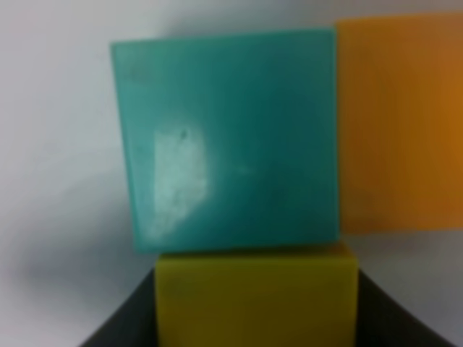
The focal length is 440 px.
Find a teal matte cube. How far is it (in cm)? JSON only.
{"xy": [228, 116], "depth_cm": 9.2}
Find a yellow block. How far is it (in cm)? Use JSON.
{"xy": [291, 298], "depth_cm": 10.2}
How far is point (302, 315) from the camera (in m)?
0.10
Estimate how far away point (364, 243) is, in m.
0.13
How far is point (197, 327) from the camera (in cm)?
10.4
